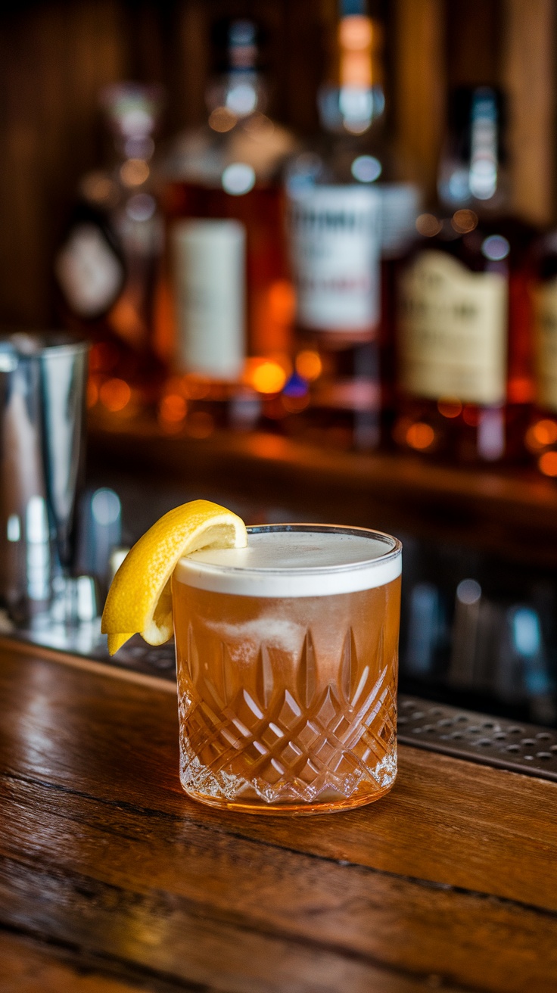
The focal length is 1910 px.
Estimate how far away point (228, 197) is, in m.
1.378
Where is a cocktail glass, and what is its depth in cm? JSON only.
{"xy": [290, 669], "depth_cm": 69.2}
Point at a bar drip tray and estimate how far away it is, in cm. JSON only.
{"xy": [477, 737], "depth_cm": 77.3}
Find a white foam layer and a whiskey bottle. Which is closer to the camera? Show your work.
White foam layer: at (296, 563), depth ≈ 69.7 cm
Whiskey bottle: at (228, 244), depth ≈ 135.9 cm
Compare the depths: 69.7 < 135.9
Closer to the camera: white foam layer
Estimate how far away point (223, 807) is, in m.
0.700
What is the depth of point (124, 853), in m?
0.665
